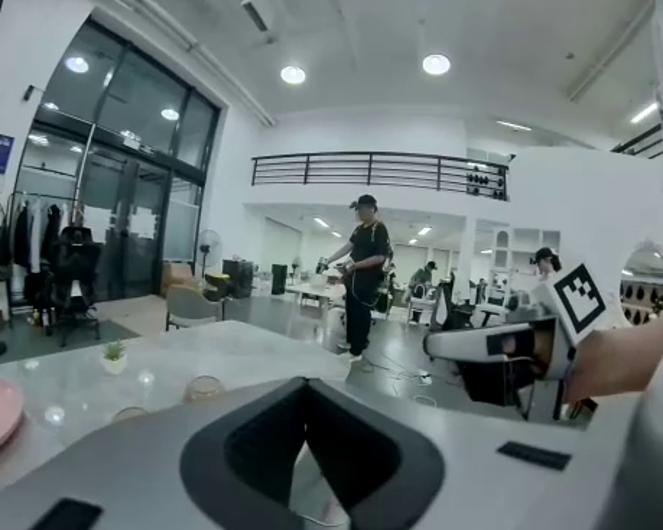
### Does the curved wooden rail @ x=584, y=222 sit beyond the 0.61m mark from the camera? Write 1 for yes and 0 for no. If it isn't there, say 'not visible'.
not visible

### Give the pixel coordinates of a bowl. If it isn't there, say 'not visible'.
x=204, y=387

